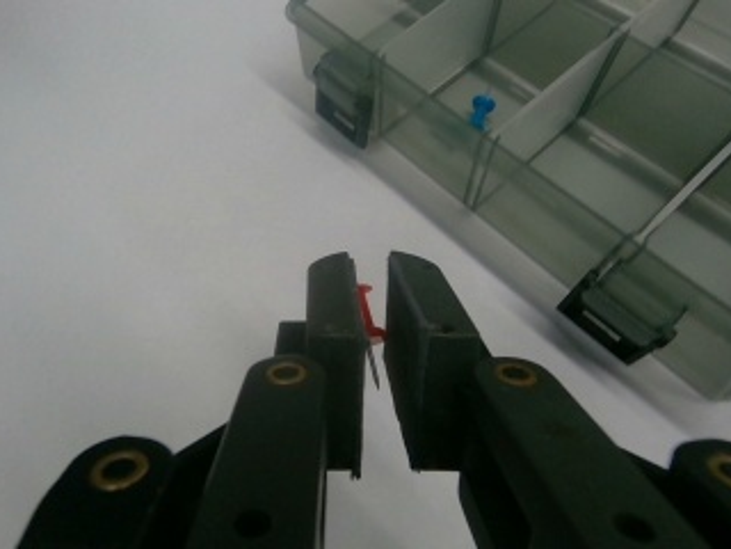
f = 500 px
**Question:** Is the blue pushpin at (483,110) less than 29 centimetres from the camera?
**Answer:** Yes.

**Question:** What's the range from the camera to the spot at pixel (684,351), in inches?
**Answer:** It's about 5.7 inches away.

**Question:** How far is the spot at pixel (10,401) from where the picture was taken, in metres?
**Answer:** The camera is 0.157 metres from the spot at pixel (10,401).

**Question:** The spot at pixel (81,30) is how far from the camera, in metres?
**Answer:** The depth is 0.231 metres.

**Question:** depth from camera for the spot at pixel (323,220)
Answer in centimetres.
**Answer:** The camera is 18.5 centimetres from the spot at pixel (323,220).

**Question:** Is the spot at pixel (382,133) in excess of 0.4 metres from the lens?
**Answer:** No.

